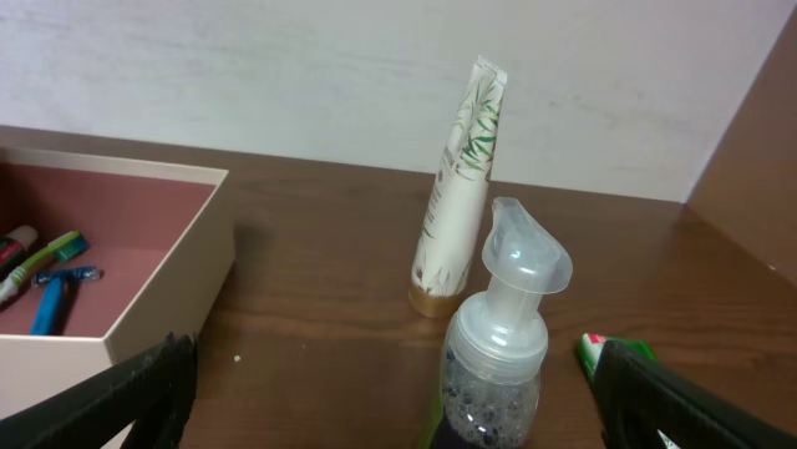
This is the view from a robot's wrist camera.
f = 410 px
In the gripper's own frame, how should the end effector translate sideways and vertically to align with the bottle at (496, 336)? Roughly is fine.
Right: 0.04 meters, down: 0.04 meters
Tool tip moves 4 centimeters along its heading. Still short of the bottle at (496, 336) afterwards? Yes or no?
Yes
